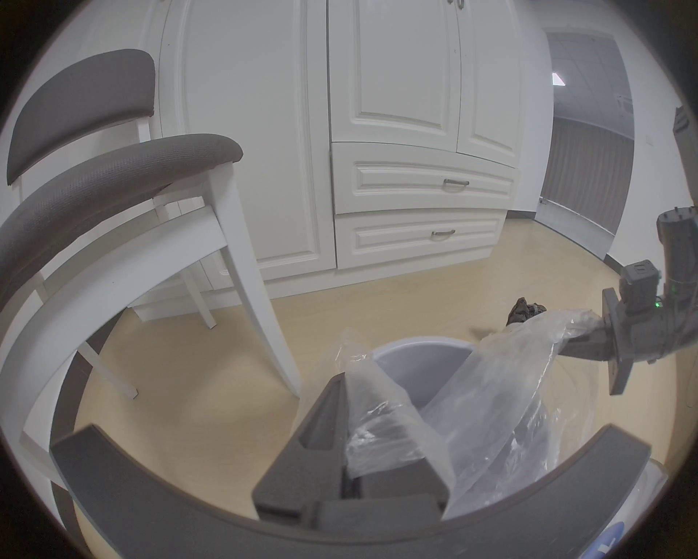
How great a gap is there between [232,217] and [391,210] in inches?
18.41

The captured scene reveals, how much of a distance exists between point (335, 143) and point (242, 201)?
263 millimetres

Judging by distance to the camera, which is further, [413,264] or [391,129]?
[413,264]

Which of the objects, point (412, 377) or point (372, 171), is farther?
point (372, 171)

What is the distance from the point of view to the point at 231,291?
1.792ft

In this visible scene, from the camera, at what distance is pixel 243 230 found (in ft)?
0.519

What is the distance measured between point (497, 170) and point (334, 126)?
2.000 feet

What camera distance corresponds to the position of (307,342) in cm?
47.2

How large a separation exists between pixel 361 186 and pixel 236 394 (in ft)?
1.930

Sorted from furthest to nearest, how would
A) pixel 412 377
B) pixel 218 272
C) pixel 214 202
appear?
pixel 218 272 → pixel 412 377 → pixel 214 202

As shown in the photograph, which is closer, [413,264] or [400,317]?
[400,317]

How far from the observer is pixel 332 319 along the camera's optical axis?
53.8cm

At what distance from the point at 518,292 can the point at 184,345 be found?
120.1cm

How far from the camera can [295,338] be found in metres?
0.482

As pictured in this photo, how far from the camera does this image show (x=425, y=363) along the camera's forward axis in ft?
0.646

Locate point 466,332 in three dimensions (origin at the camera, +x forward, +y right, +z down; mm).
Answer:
(475, 336, 149)

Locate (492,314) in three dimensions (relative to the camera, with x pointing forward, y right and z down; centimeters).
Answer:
(51.8, 46.8, 11.3)

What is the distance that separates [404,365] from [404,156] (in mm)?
494

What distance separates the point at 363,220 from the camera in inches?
20.68

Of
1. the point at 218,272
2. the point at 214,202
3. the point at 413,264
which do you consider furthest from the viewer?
the point at 413,264

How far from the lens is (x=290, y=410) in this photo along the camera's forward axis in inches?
13.01

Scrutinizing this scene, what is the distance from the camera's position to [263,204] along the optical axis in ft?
1.401

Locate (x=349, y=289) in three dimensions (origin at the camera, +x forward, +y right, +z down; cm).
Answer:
(64.7, 0.3, 3.1)
